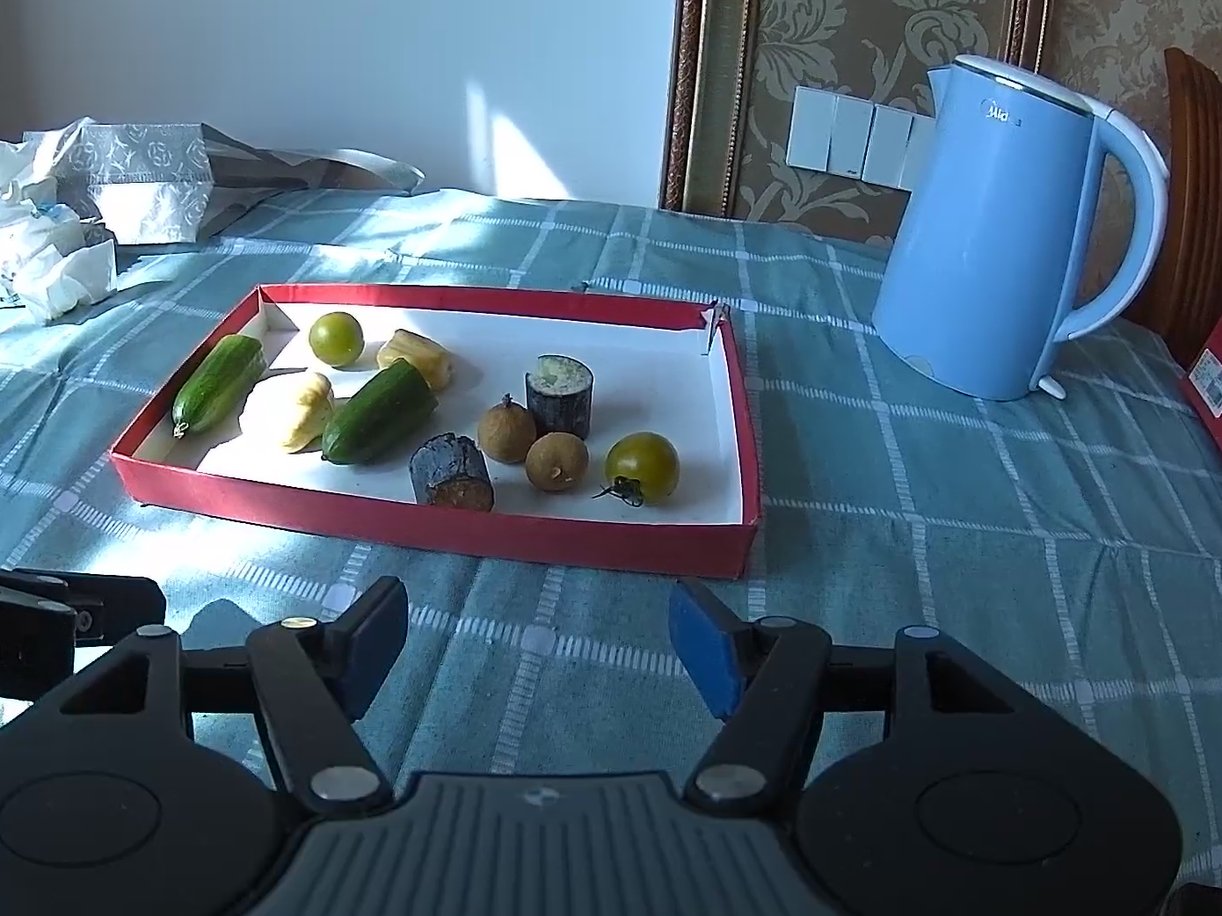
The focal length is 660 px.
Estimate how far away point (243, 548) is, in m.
0.289
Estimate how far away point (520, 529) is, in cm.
27.2
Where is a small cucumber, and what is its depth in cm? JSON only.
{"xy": [235, 365], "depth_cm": 35.5}
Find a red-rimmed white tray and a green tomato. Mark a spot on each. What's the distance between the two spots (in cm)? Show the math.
Red-rimmed white tray: at (659, 376), depth ~ 39.3 cm
Green tomato: at (337, 340), depth ~ 38.4 cm
Gap in the image plane ~ 19.6 cm
Depth gap = 39.3 - 38.4 = 0.9 cm
Total distance = sqrt(gap in the image plane**2 + depth gap**2) = sqrt(19.6**2 + 0.9**2) = 19.6 cm
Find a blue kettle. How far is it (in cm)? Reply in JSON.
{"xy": [977, 308], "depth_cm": 37.9}
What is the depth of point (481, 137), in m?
0.771
